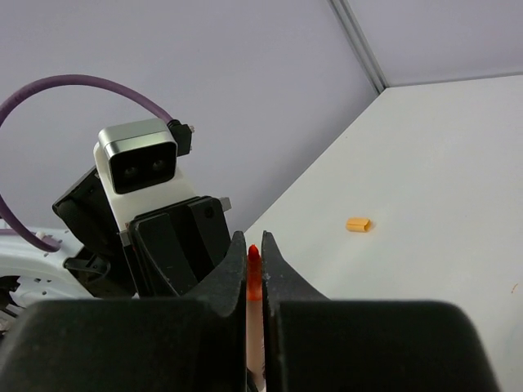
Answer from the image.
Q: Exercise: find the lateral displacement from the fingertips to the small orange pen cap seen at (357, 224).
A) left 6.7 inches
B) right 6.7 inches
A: B) right 6.7 inches
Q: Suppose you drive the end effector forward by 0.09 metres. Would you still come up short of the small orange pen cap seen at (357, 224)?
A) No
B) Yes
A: B) Yes
